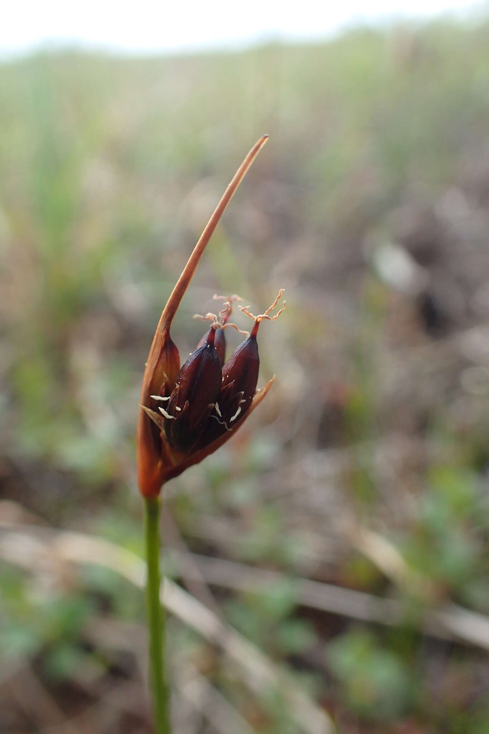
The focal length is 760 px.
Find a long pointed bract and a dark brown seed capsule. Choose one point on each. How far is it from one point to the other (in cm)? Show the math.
Long pointed bract: pixel (160, 341), depth: about 4.5 cm
Dark brown seed capsule: pixel (234, 389), depth: about 4.5 cm
Difference across the image: about 0.5 cm
Depth difference = 4.5 - 4.5 = 0.0 cm
Total distance = sqrt(difference across the image^2 + depth difference^2) = sqrt(0.5^2 + 0.0^2) = 0.5 cm
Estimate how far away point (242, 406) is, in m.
0.045
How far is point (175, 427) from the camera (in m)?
0.044
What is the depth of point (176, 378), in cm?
4.5
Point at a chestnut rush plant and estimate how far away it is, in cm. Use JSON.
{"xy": [190, 421], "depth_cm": 4.4}
